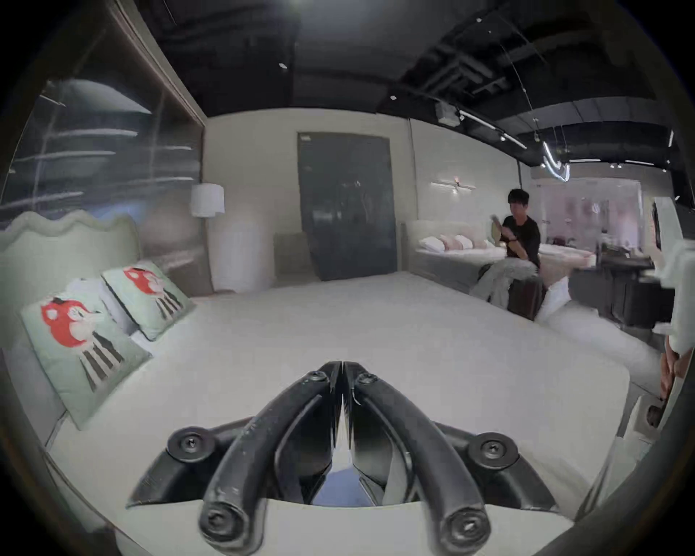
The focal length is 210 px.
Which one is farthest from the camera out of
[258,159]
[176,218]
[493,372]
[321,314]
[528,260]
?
[258,159]

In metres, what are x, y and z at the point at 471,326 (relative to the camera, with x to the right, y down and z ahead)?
(0.438, 0.172, 0.632)

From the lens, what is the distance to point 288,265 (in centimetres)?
200.8

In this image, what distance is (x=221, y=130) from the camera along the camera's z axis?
2.084m

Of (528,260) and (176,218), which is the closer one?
(528,260)

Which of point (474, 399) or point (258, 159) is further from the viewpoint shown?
point (258, 159)

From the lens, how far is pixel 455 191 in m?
3.320

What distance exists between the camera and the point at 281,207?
259.4cm

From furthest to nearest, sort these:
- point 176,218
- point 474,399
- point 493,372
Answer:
point 176,218 → point 493,372 → point 474,399

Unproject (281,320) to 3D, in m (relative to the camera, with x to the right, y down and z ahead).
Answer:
(-0.272, 0.174, 0.797)

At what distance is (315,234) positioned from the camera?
2812 millimetres

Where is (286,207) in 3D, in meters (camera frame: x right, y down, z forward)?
(-0.832, -0.948, 2.619)

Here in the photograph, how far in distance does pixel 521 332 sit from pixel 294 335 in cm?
79.7

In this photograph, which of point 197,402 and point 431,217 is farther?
point 431,217

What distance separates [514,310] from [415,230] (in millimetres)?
1976

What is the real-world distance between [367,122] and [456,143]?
76.05 inches

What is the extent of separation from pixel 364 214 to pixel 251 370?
280.9cm

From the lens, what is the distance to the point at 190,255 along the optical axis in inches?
76.16

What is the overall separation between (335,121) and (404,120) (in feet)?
4.159

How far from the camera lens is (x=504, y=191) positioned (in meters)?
3.773

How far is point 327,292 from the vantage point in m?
1.148

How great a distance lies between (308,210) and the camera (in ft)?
8.917

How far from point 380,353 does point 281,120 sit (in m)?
3.218
